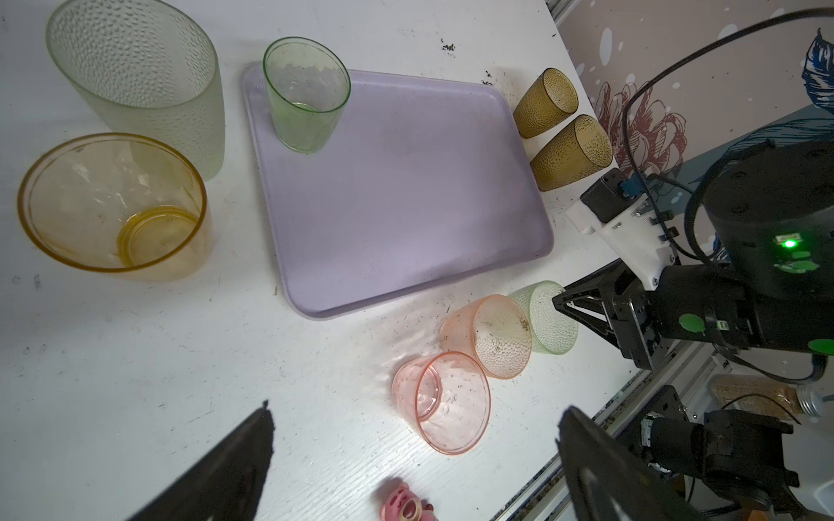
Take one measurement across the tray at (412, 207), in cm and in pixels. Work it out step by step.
Physical size ≈ 27.0 cm
Edge pixels: (379, 73), (423, 288)
Size in the image = √((423 − 379)² + (288 − 73)²) = 219 px
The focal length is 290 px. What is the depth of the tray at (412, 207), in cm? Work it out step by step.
Distance from the camera = focal length × physical size ÷ size in the image = 290 × 27.0 ÷ 219 = 35.8 cm
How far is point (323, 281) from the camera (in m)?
0.297
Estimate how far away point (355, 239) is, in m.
0.322
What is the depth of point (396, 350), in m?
0.314
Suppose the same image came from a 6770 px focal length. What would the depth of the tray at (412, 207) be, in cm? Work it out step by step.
Distance from the camera = focal length × physical size ÷ size in the image = 6770 × 27.0 ÷ 219 = 834.7 cm
